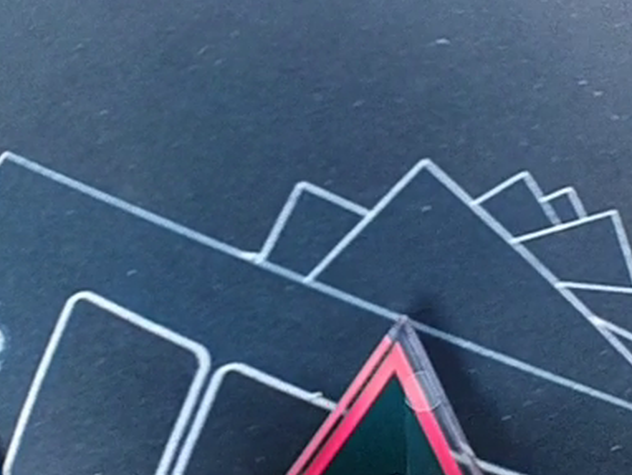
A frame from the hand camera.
Next, the distance between the spot at pixel (x=457, y=316) and the spot at pixel (x=530, y=455). (Unit: cm) Just the number.
3.1

What's the depth to the spot at pixel (x=619, y=348) in cm? Just the number.
10.0

How far is the spot at pixel (x=530, y=455) from where the picture was taken in cm? Just the number.
9.6

the depth at the spot at pixel (x=288, y=151) in cm? Just the number.
11.6

Estimate the real-world distance between the spot at pixel (x=288, y=151) and the spot at pixel (x=619, y=348). (Unit: cm) Just the number.
7.9

